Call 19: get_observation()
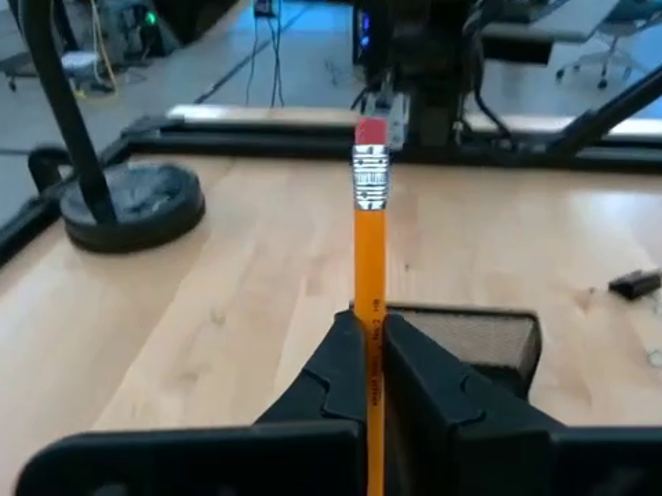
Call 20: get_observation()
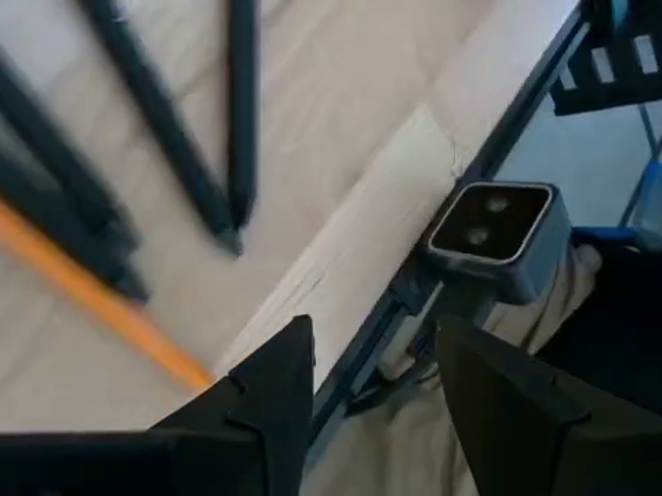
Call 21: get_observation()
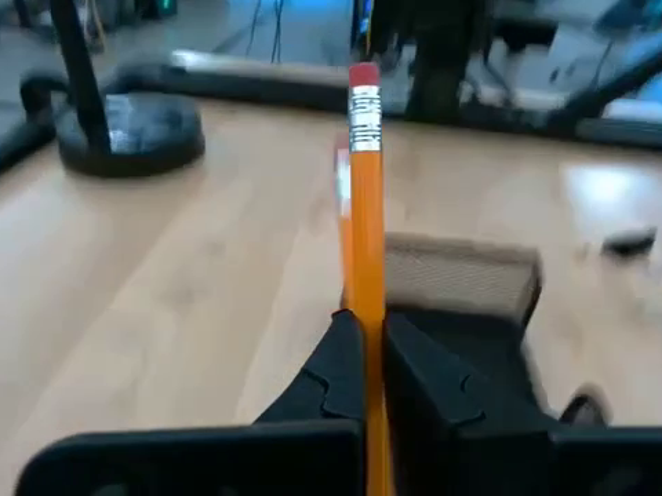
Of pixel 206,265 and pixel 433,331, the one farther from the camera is pixel 206,265.
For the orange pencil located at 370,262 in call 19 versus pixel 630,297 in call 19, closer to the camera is the orange pencil located at 370,262 in call 19.
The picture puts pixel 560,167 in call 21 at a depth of 44.3 centimeters.
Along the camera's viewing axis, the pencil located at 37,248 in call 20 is 11.8 centimeters out.
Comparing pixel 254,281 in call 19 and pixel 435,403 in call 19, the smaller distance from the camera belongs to pixel 435,403 in call 19.
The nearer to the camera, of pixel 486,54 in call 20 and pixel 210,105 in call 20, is pixel 210,105 in call 20.
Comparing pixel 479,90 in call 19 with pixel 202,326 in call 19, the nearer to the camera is pixel 202,326 in call 19.
